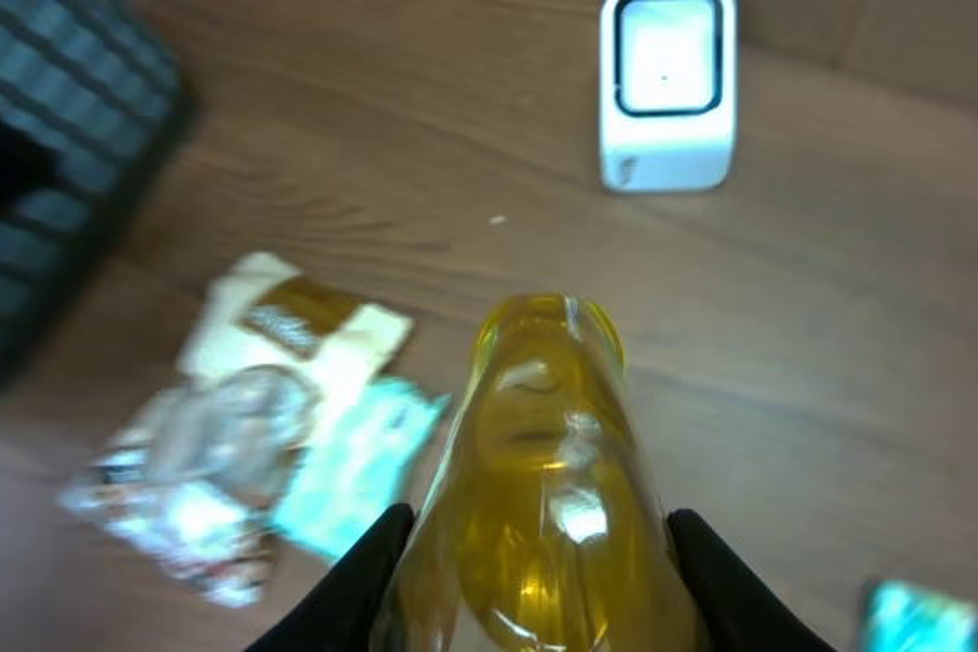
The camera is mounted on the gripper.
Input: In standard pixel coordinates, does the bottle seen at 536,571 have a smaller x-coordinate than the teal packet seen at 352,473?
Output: No
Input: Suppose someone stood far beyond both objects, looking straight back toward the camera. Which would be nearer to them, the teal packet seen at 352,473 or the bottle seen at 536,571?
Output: The teal packet
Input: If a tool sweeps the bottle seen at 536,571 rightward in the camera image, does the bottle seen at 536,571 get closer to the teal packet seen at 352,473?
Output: No
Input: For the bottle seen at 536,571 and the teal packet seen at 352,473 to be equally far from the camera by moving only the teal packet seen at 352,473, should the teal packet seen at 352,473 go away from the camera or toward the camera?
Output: Toward the camera
